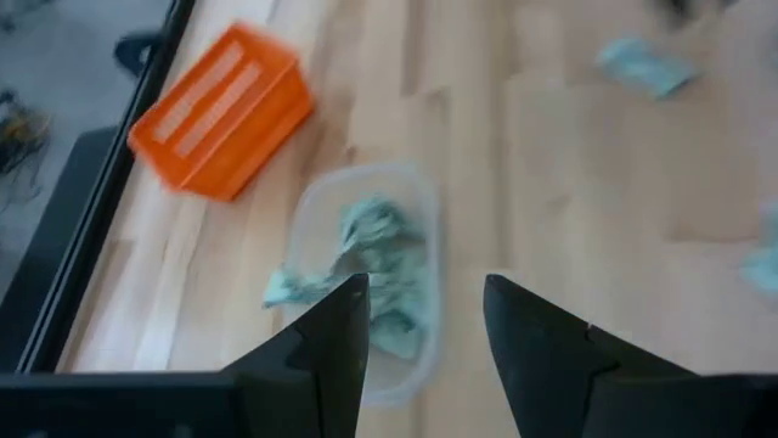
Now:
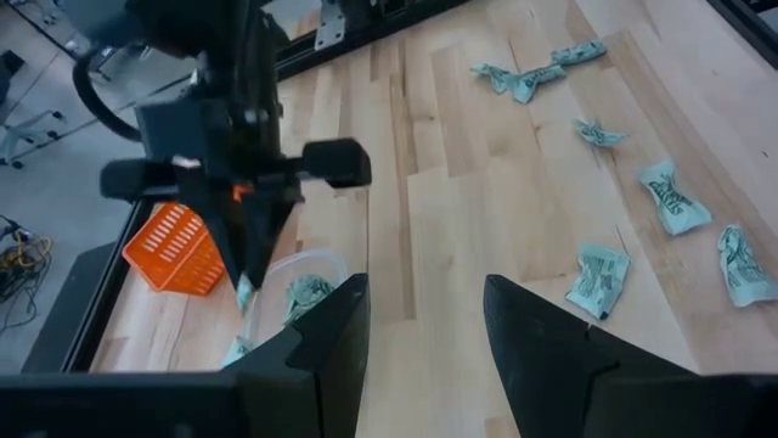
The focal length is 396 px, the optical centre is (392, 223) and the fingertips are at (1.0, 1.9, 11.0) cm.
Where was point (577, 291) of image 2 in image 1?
[761, 266]
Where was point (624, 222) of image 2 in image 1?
out of view
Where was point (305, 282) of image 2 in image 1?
[367, 206]
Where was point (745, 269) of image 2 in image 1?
out of view
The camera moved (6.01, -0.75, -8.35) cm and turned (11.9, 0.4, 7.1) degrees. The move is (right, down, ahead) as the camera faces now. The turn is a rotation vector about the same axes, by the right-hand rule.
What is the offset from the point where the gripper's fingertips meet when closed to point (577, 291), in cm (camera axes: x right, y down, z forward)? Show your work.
Same point in image 1: (761, 266)
Lens distortion: small
With the camera's turn undone = (761, 266) rotated by (-11.9, -0.4, -7.1) degrees = (776, 303)
Shift in x = 776 - 577 = 199 px
Pixels from centre = 776 - 392 = 384 px
Depth = (focal length × move right - pixels from centre × move ahead) / shift = (396 × 6.01 - 384 × (-8.35)) / 199 = (2379.96 - (-3206.4)) / 199 = 5586.36 / 199 = 28.1 cm
Right of the camera = (x - centre x) × depth / focal length = (577 - 392) × 28.1 / 396 = 13.1 cm
Down from the camera = (y - centre y) × depth / focal length = (291 - 223) × 28.1 / 396 = 4.8 cm
Offset = (right, down, depth) - fingertips = (13.1, 4.8, 28.1) - (1.0, 1.9, 11.0) = (12.1, 2.9, 17.1) cm
Between the fingers? no
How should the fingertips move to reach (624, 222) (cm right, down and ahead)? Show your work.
Same point in image 1: out of view, so can't triangulate
Depth ≈ 29.5 cm
Right of the camera = (x - centre x) × depth / focal length = (624 - 392) × 29.5 / 396 = 17.3 cm
Down from the camera = (y - centre y) × depth / focal length = (222 - 223) × 29.5 / 396 = -0.1 cm
Offset = (right, down, depth) - fingertips = (17.3, -0.1, 29.5) - (1.0, 1.9, 11.0) = (16.3, -2.0, 18.5) cm
Between the fingers? no
